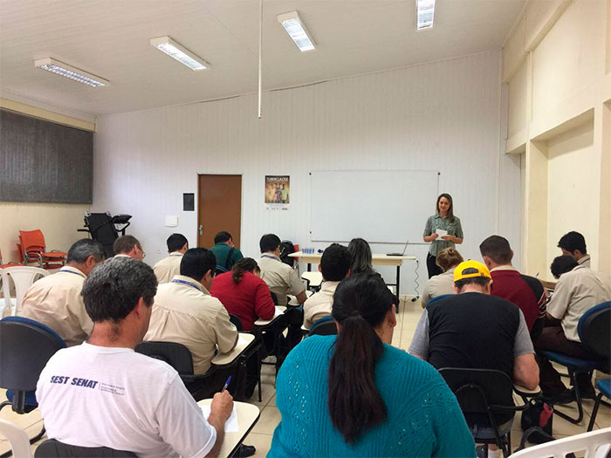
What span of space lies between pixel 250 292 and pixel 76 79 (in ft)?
18.8

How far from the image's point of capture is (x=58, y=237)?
819 cm

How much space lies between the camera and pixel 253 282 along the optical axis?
3.08m

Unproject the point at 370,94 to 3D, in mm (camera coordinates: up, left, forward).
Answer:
(2484, -1201, 7512)

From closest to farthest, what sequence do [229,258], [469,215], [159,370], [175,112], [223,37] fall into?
[159,370]
[229,258]
[223,37]
[469,215]
[175,112]

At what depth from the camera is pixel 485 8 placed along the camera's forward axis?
217 inches

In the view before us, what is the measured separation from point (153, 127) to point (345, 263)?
721 centimetres

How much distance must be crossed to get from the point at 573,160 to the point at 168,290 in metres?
4.64

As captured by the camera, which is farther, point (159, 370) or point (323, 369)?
point (159, 370)

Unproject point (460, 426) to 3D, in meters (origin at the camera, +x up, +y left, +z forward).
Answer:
(-0.46, -0.36, 0.94)

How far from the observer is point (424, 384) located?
3.04ft

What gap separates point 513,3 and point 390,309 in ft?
19.6

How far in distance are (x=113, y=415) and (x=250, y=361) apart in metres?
2.08

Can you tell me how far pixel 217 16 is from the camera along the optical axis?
16.3 feet

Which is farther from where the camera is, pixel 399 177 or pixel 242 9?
pixel 399 177

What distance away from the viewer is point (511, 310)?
6.04ft

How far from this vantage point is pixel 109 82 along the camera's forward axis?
6.91 metres

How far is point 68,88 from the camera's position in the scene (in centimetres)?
711

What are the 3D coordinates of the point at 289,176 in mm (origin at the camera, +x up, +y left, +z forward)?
(1019, 314, 7914)

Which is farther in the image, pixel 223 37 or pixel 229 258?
pixel 223 37

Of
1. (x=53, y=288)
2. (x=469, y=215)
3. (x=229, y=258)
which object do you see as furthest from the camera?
(x=469, y=215)

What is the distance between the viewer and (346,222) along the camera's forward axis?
7.60 metres

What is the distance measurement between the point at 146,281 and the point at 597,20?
4430 mm
